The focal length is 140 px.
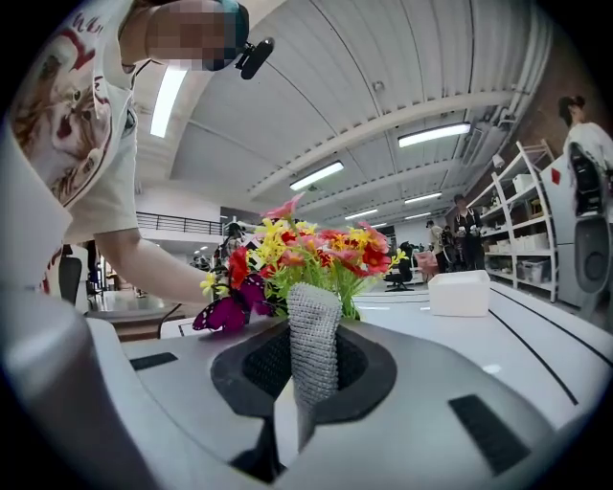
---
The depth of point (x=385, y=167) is 303 centimeters.
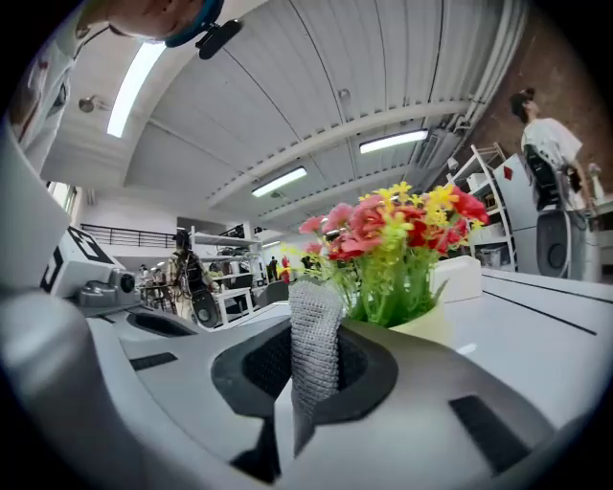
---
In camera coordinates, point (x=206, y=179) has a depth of 246 centimeters.
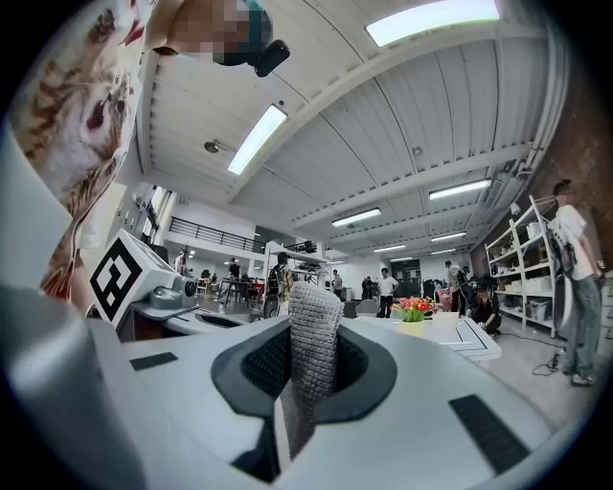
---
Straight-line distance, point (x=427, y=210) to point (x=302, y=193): 342 centimeters.
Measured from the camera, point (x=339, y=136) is 172 centimeters away.
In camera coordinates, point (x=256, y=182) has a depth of 273 centimeters.
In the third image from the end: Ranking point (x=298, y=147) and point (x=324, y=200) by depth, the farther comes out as point (x=324, y=200).
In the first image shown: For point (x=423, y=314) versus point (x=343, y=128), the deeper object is point (x=343, y=128).
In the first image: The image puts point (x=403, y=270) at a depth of 264 centimeters.
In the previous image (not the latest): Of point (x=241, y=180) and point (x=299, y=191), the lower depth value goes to point (x=241, y=180).
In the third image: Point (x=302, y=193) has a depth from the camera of 310 centimeters.
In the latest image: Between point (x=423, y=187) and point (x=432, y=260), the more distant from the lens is point (x=432, y=260).
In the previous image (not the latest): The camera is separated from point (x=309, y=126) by 191 centimeters.
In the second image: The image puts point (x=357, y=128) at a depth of 184 centimeters.
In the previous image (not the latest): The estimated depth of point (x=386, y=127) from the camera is 202 centimeters.
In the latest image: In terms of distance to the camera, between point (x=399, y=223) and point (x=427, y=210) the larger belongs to point (x=399, y=223).
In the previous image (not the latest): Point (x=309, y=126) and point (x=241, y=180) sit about 168 centimeters from each other.
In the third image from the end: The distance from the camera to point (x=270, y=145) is 221 centimeters.
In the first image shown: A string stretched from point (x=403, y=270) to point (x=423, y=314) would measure 294 centimeters.
